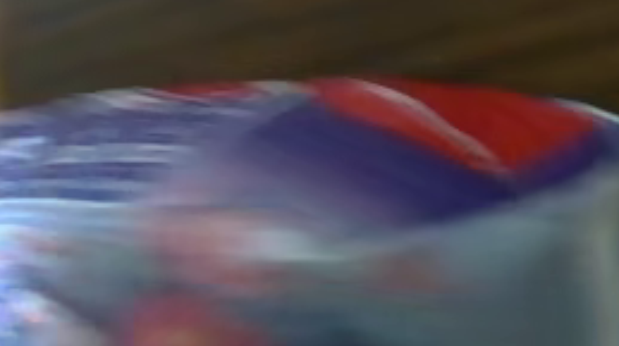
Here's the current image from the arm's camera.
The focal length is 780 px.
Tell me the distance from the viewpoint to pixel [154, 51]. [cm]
13.4cm

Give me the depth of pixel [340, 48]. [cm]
11.4cm

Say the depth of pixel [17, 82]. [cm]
15.6cm

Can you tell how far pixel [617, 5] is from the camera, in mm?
90mm

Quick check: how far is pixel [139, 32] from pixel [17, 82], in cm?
3.3cm

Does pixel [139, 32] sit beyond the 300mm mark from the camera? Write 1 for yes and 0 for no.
0

